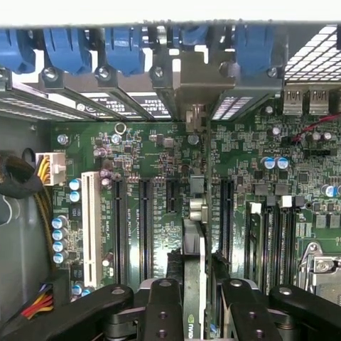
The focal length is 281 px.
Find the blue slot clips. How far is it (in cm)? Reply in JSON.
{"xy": [125, 46], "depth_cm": 8.7}
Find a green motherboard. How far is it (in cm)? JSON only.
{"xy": [324, 164], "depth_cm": 20.8}
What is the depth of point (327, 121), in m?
0.204
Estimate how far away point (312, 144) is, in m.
0.206
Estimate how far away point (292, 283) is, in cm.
21.4
